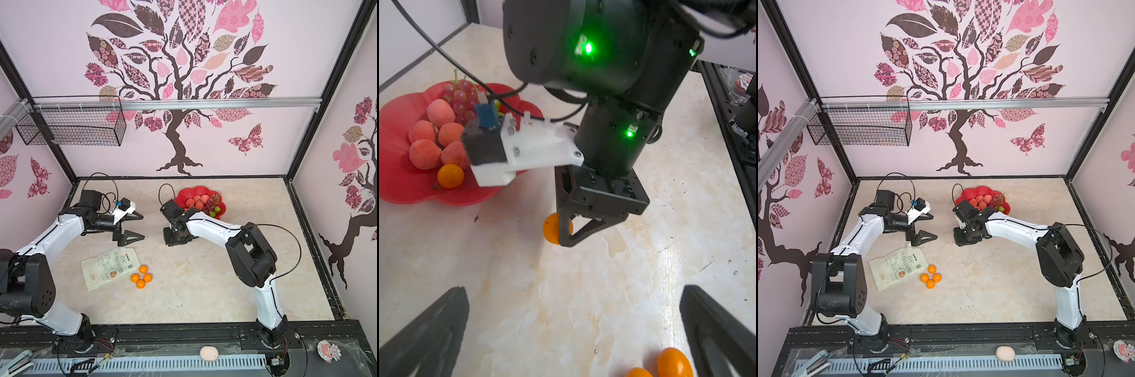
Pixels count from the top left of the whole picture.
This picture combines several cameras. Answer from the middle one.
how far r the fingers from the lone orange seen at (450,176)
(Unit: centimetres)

27.7

